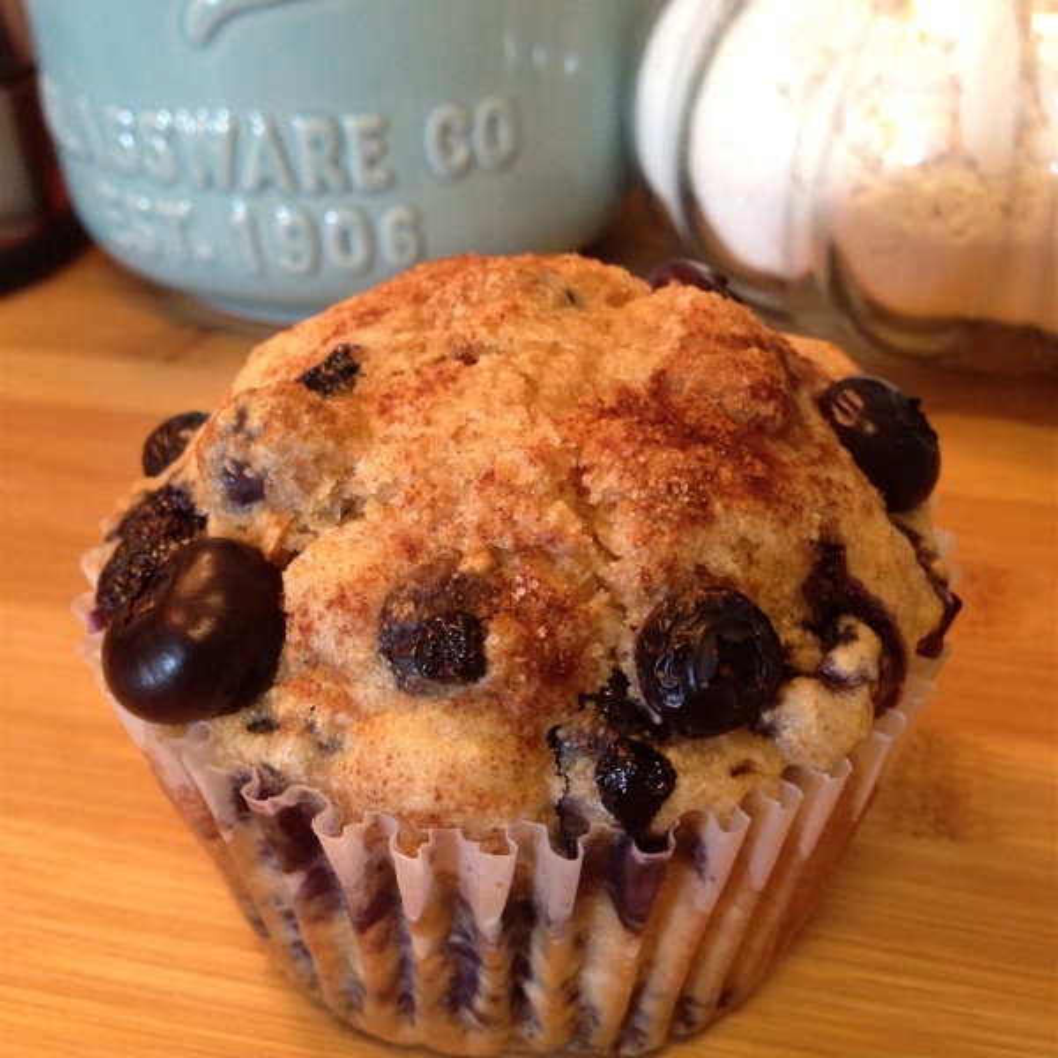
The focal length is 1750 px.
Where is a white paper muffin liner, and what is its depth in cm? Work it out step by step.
Pixel: (521, 901)
Edges: (231, 887), (810, 908)
Apparent span = sqrt((810 - 231)^2 + (908 - 887)^2) = 579 px
True span: about 5.2 cm
Depth = focal length * true span / apparent span = 1750 * 5.2 / 579 = 15.7 cm
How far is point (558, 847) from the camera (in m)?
0.14
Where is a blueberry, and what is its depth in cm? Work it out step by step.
Pixel: (198, 635)
Edges: (127, 709), (267, 563)
Apparent span = sqrt((267 - 127)^2 + (709 - 563)^2) = 202 px
True span: about 1.7 cm
Depth = focal length * true span / apparent span = 1750 * 1.7 / 202 = 14.7 cm
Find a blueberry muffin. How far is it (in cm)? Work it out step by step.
Pixel: (526, 644)
Edges: (159, 771), (935, 482)
Apparent span = sqrt((935 - 159)^2 + (771 - 482)^2) = 828 px
True span: about 7.1 cm
Depth = focal length * true span / apparent span = 1750 * 7.1 / 828 = 15.0 cm
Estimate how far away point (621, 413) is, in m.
0.15
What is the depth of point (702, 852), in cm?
14.9
